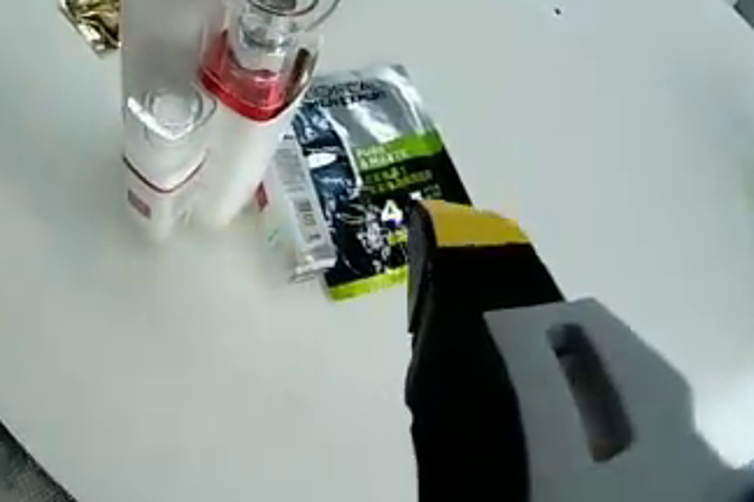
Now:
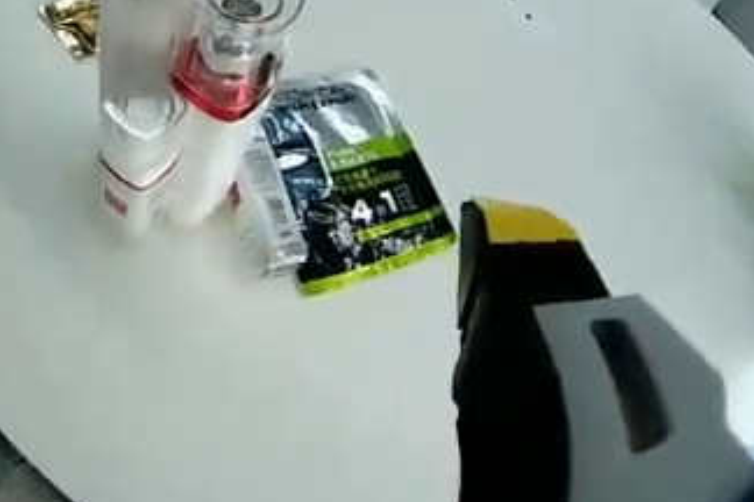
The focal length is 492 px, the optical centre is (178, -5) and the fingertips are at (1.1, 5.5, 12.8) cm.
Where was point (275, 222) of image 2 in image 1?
[304, 225]
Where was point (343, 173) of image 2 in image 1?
[373, 172]
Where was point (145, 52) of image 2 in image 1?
[172, 46]
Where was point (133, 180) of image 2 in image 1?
[158, 181]
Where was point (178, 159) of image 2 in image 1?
[204, 159]
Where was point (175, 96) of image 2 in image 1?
[203, 94]
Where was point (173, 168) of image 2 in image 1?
[199, 169]
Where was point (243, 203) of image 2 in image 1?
[270, 204]
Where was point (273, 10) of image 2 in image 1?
[309, 2]
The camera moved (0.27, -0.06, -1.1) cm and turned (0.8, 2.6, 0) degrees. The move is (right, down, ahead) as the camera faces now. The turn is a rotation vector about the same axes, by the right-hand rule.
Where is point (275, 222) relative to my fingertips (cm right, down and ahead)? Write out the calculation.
Same point in image 1: (304, 225)
Lens distortion: too large to triangulate
Depth ≈ 24.2 cm
Right of the camera ≈ 5.3 cm
Down from the camera ≈ 12.3 cm
From the fingertips = (right, down, depth) - fingertips = (5.3, 12.3, 24.2) - (1.1, 5.5, 12.8) = (4.2, 6.8, 11.4) cm
If I closed now, would that point be between the fingertips? no
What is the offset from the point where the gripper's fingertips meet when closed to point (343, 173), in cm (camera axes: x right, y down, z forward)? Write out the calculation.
Same point in image 1: (373, 172)
Lens distortion: too large to triangulate
Depth ≈ 29.5 cm
Right of the camera ≈ 10.8 cm
Down from the camera ≈ 11.7 cm
From the fingertips = (right, down, depth) - fingertips = (10.8, 11.7, 29.5) - (1.1, 5.5, 12.8) = (9.7, 6.2, 16.7) cm
If I closed now, would that point be between the fingertips? no
